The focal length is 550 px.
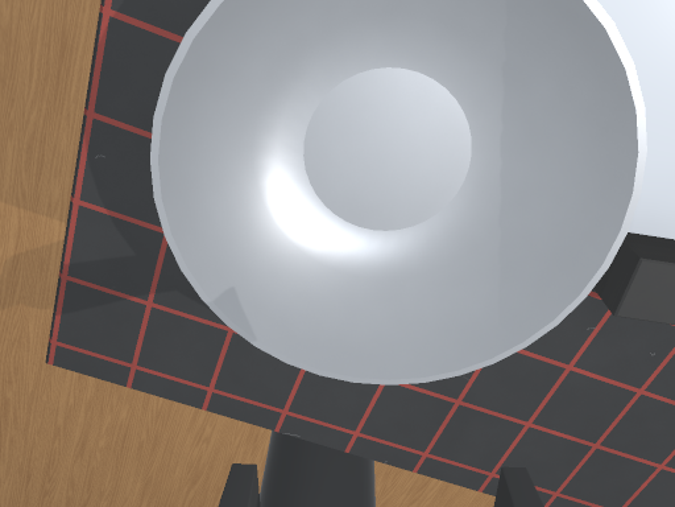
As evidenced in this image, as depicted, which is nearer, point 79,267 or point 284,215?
point 284,215

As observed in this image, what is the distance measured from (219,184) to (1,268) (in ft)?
3.913

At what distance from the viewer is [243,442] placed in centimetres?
143.3

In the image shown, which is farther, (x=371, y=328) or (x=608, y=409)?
(x=608, y=409)

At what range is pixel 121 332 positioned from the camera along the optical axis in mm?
314

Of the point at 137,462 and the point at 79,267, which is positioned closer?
the point at 79,267

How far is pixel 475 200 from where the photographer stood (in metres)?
0.263

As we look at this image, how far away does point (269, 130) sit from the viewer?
0.812 feet

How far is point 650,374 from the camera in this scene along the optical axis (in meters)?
0.314

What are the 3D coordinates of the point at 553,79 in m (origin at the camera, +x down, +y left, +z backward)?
(-0.068, -0.084, -0.217)

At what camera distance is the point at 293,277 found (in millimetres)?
266

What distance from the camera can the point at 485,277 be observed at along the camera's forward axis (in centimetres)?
26.1

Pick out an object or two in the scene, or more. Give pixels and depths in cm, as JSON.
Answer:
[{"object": "bowl", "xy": [397, 174], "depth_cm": 26.0}, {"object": "block", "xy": [641, 280], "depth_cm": 25.1}]

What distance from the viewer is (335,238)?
275mm

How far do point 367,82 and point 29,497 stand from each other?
1755 mm

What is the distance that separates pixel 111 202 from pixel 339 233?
0.377 ft

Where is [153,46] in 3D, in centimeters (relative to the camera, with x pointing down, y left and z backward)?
(-9.0, 8.0, -24.2)

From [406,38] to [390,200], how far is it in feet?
0.239
